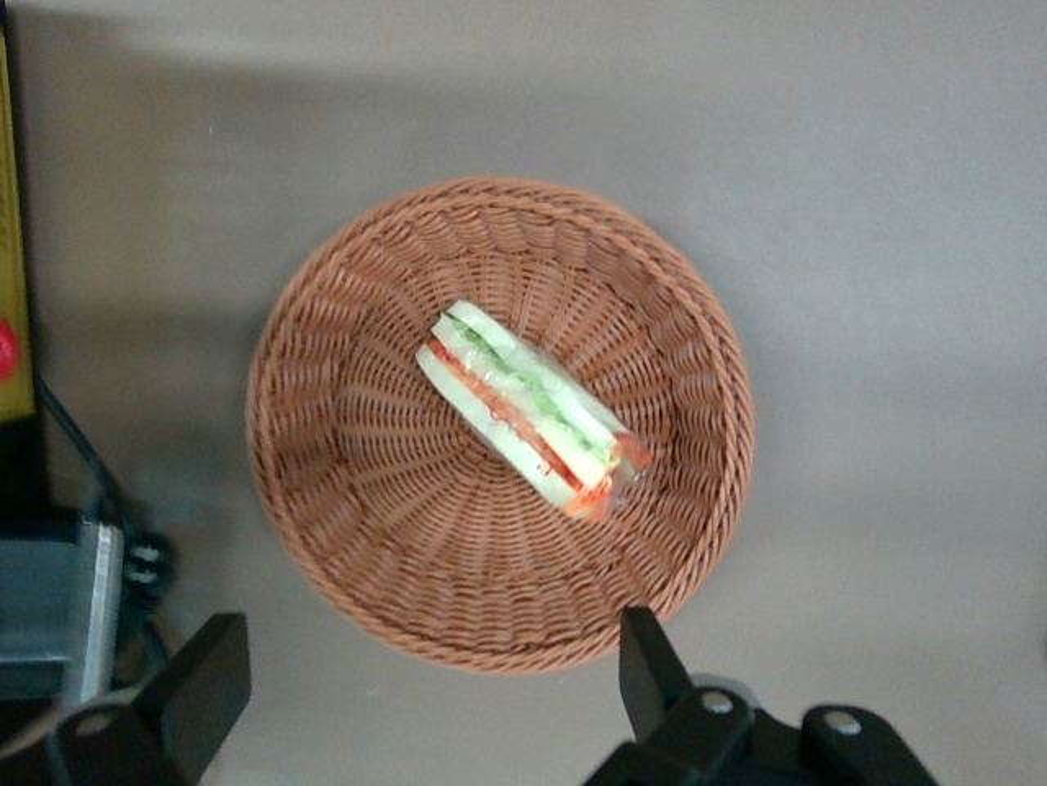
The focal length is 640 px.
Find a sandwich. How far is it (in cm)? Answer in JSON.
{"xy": [534, 410], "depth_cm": 31.0}
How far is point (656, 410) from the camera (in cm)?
39.8
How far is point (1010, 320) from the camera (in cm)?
38.7
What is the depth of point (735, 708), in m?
0.102
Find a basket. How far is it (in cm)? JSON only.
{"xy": [328, 493], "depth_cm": 41.3}
